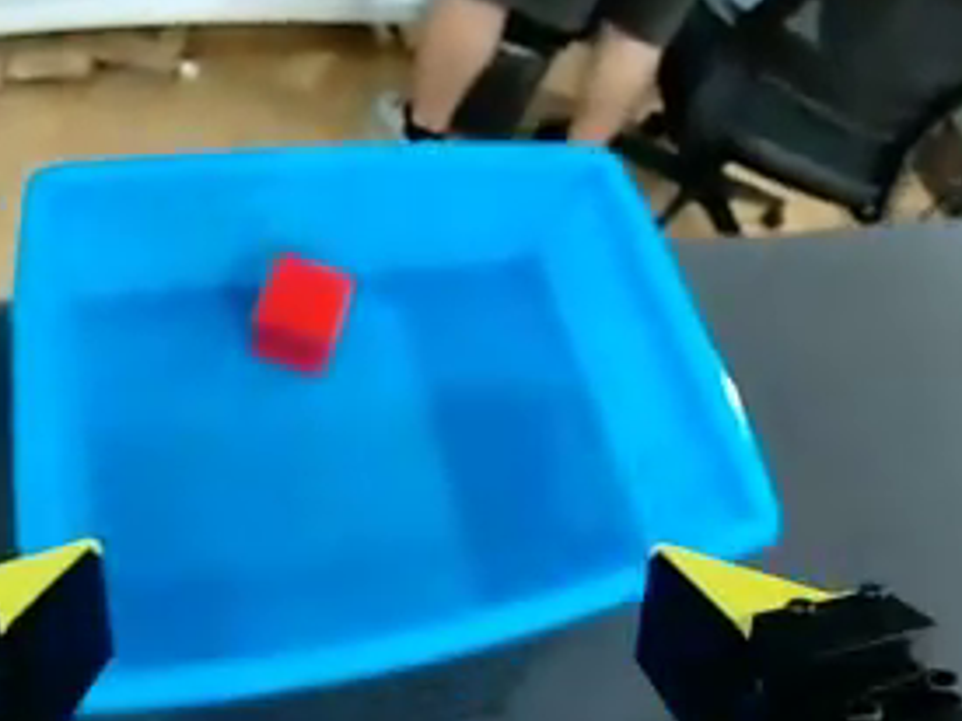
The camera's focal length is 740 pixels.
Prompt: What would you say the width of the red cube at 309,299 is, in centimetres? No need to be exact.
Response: Something like 3 cm.

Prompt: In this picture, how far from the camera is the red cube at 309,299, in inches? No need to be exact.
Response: Somewhere near 10 in.

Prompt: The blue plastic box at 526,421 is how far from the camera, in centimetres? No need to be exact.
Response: Close to 29 cm.

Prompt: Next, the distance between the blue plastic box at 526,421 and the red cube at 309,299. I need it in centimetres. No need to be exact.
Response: About 10 cm.

